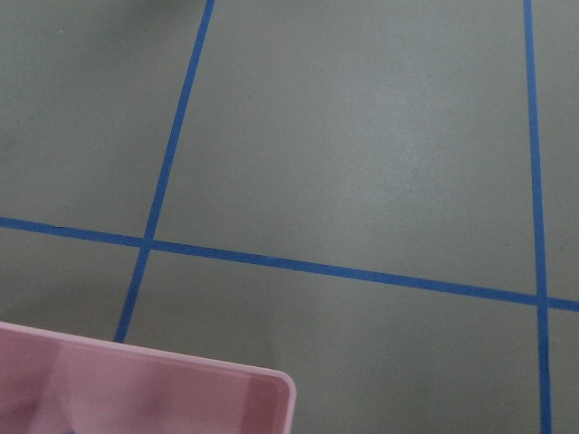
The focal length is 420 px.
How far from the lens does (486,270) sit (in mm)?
416

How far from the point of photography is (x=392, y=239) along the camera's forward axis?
1.397ft

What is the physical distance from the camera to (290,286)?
408 millimetres

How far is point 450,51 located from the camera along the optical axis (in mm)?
505

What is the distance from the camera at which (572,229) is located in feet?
1.42

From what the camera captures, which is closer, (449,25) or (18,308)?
(18,308)

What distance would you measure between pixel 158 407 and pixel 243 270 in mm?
142

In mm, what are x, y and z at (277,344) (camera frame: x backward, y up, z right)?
(-390, -121, -12)

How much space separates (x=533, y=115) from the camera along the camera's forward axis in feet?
1.56

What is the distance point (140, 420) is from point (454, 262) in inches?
12.93

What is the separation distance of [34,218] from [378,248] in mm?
353

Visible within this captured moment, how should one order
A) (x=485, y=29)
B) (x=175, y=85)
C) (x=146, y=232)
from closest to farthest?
(x=146, y=232) < (x=175, y=85) < (x=485, y=29)

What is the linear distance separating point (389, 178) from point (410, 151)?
0.136 feet

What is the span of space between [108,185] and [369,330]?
305mm

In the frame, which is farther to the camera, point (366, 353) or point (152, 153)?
point (152, 153)

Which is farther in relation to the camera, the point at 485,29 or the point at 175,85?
the point at 485,29

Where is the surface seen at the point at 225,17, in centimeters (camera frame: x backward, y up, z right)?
(-51.7, 24.6, -7.9)

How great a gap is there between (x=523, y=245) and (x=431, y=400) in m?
0.18

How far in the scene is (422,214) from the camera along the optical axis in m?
0.43

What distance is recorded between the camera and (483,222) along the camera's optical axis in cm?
43.3

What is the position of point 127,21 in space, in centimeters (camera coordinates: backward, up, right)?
(-51.3, 23.9, -20.0)

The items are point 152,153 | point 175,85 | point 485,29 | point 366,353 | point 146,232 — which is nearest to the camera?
point 366,353

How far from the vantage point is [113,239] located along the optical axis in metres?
0.42
